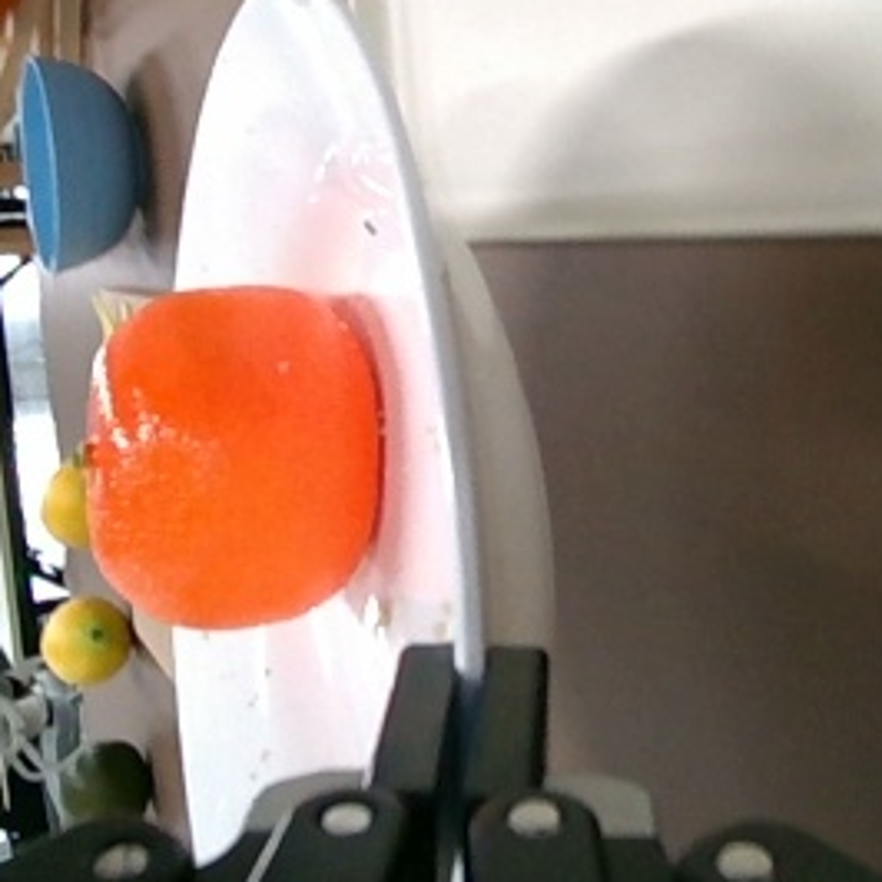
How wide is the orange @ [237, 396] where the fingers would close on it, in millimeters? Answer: Approx. 55mm
